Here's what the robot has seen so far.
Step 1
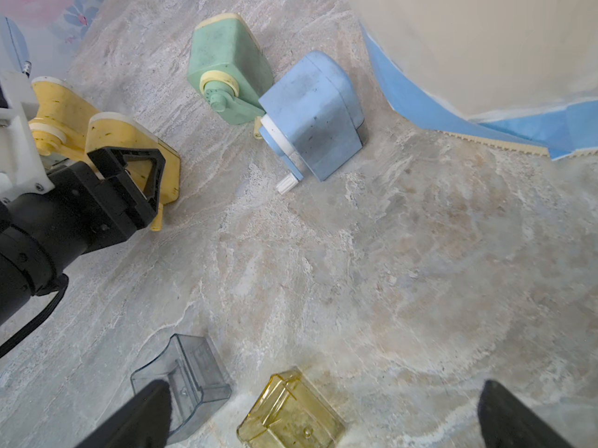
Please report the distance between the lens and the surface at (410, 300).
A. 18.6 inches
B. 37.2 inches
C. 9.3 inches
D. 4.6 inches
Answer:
C. 9.3 inches
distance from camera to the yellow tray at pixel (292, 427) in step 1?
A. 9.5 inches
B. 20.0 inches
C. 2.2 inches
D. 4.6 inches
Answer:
A. 9.5 inches
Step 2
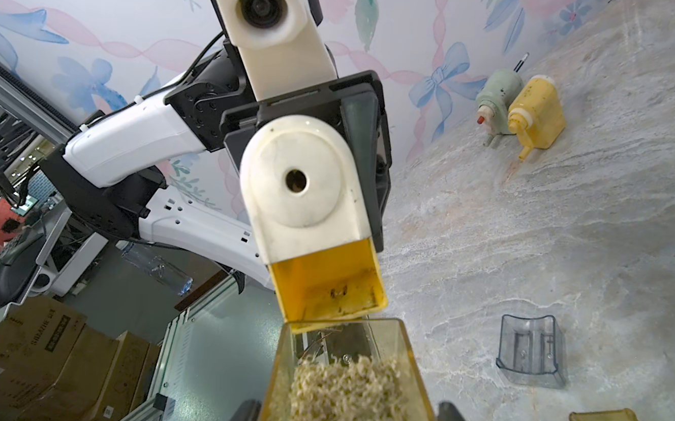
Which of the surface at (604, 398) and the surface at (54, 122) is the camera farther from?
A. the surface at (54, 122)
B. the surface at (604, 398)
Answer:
A. the surface at (54, 122)
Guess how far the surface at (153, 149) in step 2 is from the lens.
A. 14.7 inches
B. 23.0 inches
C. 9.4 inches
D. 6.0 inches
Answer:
A. 14.7 inches
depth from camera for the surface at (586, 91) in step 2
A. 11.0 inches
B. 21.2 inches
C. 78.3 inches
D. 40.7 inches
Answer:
B. 21.2 inches
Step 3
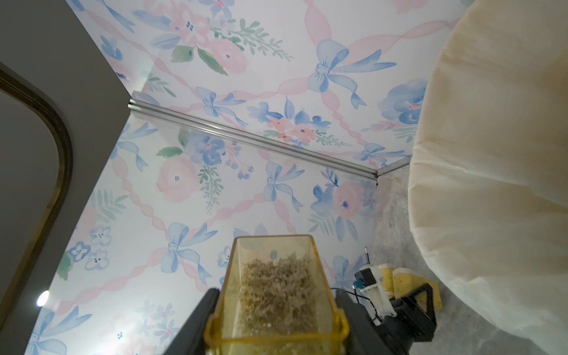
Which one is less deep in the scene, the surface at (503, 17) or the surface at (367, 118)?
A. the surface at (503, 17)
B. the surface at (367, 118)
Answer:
A. the surface at (503, 17)
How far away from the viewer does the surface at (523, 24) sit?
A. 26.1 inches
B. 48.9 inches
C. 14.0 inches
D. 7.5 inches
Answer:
D. 7.5 inches
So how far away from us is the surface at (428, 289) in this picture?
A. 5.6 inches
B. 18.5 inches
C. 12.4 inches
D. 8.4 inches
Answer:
B. 18.5 inches
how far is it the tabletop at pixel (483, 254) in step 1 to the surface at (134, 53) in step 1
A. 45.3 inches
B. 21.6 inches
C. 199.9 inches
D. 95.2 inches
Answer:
B. 21.6 inches
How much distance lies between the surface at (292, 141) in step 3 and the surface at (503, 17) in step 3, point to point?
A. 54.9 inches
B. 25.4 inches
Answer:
B. 25.4 inches
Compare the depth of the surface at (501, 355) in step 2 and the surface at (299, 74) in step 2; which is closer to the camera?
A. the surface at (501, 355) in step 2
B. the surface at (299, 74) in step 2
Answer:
B. the surface at (299, 74) in step 2
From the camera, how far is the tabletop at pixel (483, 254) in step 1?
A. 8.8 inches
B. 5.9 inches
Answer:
A. 8.8 inches
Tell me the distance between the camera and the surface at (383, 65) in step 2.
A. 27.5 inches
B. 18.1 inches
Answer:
A. 27.5 inches
